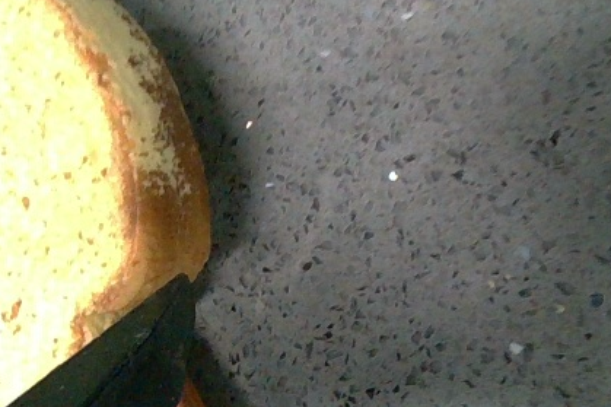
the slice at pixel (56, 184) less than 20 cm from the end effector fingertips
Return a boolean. true
